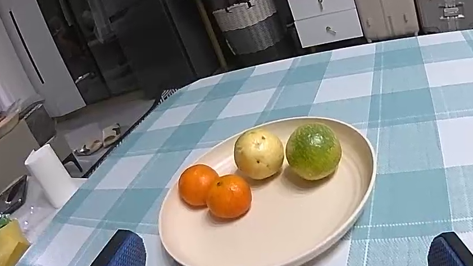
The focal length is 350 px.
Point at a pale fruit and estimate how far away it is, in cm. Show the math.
Location: (259, 148)
Edges: (251, 129), (267, 178)
Apparent span = √((267 - 251)² + (178 - 129)²) = 52 px
Real span ≈ 4.7 cm
Distance from the camera = focal length · real span / apparent span = 350 · 4.7 / 52 = 31.6 cm
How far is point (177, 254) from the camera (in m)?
0.250
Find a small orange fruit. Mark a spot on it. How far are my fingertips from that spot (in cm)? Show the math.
Where the fingertips would meet: at (290, 236), depth ≈ 12.9 cm
Small orange fruit: at (228, 199), depth ≈ 28.1 cm
Forward = object depth - fingertip depth = 28.1 - 12.9 = 15.2 cm
Right of the fingertips ≈ -5.0 cm
Down from the fingertips ≈ 1.2 cm
Distance = √(forward² + right² + down²) = √(15.2² + (-5.0)² + 1.2²) = 16.0 cm
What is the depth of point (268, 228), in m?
0.275
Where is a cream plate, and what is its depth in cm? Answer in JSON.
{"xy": [294, 219], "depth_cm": 27.4}
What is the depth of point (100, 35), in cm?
222.7
